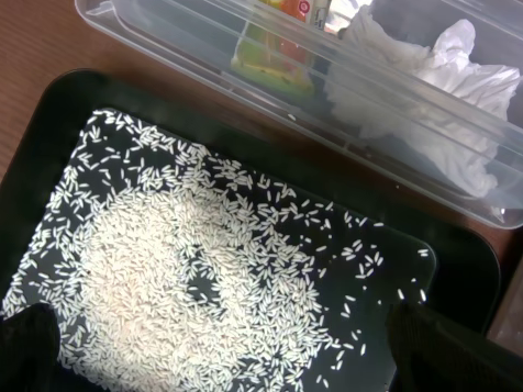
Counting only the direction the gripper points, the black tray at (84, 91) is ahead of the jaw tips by 15 cm.
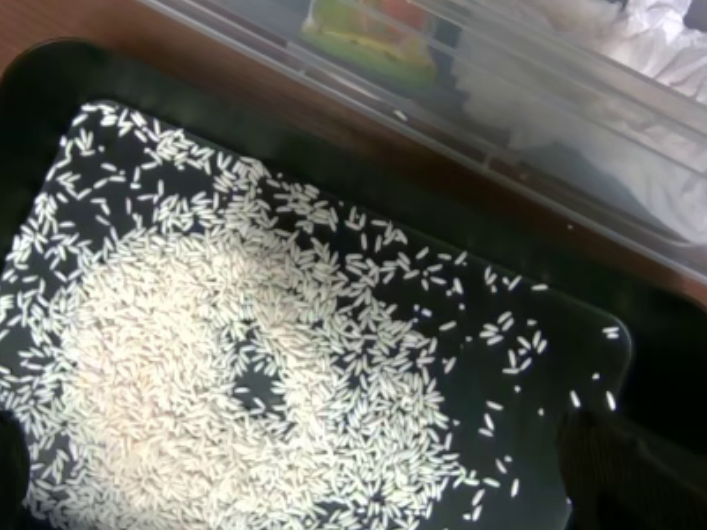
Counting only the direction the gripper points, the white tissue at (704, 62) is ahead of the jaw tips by 14 cm.
